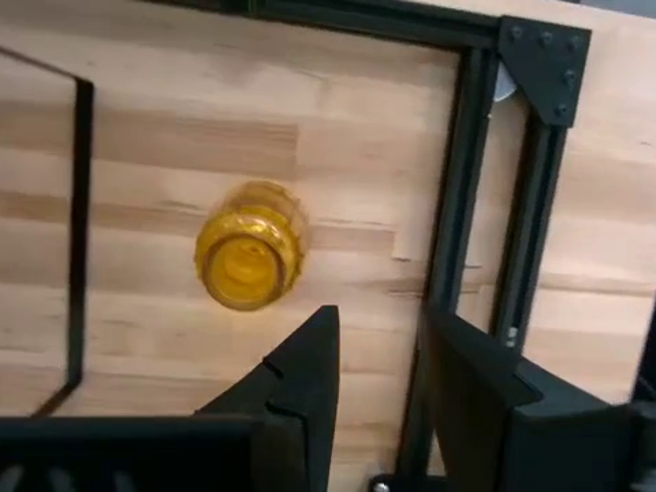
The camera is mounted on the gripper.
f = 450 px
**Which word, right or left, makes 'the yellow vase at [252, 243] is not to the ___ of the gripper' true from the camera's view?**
Right.

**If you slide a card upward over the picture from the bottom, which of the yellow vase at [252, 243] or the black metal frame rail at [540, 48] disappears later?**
The black metal frame rail.

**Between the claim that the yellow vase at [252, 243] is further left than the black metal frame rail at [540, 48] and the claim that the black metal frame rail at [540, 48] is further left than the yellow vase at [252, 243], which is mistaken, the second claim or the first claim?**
The second claim.

